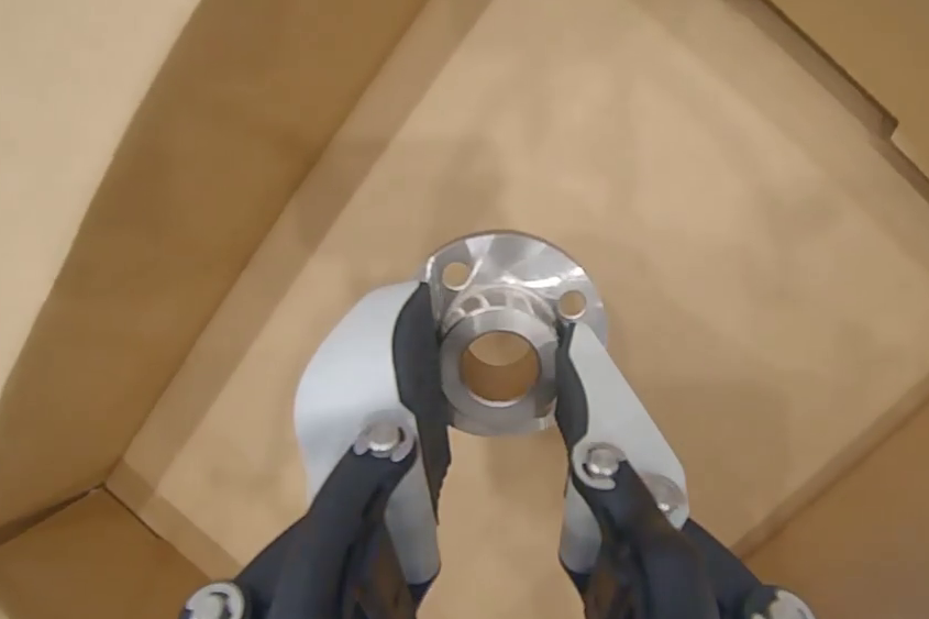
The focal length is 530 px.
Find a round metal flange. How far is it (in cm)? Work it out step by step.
Position in the image: (493, 282)
Endpoints: (501, 231), (539, 428)
Apparent size = √((539 - 501)² + (428 - 231)²) = 201 px
Real size ≈ 5.2 cm
Depth = focal length · real size / apparent size = 530 · 5.2 / 201 = 13.7 cm
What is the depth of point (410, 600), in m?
0.098
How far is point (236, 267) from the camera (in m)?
0.173
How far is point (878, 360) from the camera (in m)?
0.159
